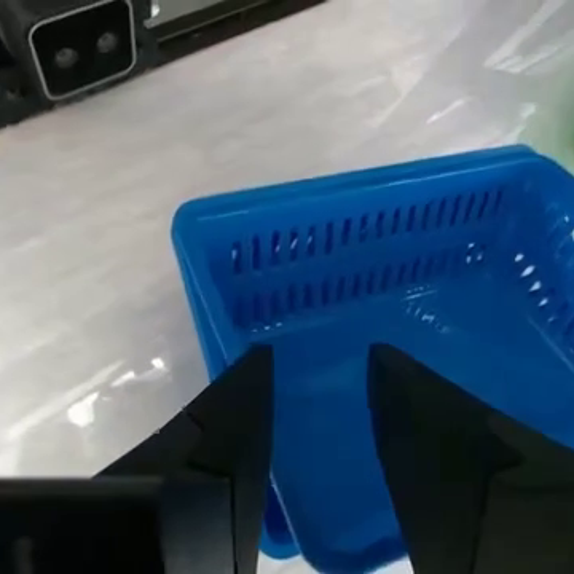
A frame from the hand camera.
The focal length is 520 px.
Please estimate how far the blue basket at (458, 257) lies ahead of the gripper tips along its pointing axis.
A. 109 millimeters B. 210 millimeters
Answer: A
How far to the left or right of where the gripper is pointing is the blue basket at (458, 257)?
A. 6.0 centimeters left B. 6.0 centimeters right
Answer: B
